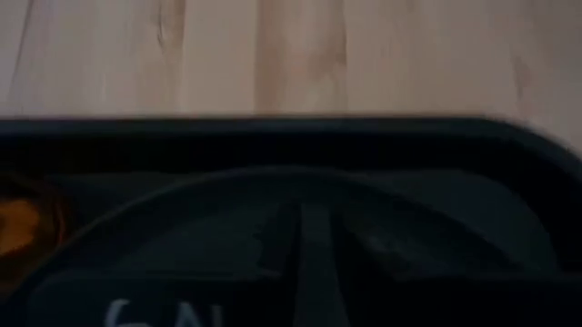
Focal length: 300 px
What vertical offset, in the gripper frame, lies between the cup at x=18, y=226 and the gripper's approach axis? (Unit: inches) Count down as positive.
0.6
Range to the cup at x=18, y=226? (Unit: inches)
5.2
What is the lateral distance, with direction, from the gripper tips to the cup at x=18, y=226? (Unit: inches) Count left as positive.
5.3
